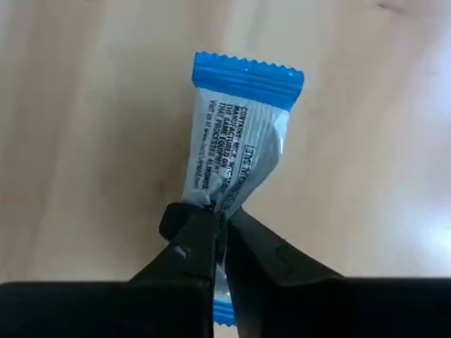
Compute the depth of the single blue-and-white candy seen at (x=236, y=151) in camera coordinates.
approximately 9 cm
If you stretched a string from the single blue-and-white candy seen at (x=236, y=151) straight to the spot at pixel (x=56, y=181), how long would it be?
approximately 6 cm
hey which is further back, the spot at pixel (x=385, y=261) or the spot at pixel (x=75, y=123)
the spot at pixel (x=385, y=261)
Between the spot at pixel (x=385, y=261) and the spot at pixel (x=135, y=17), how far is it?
approximately 14 cm
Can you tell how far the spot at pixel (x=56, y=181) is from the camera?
approximately 10 cm
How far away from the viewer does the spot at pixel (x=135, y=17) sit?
approximately 10 cm
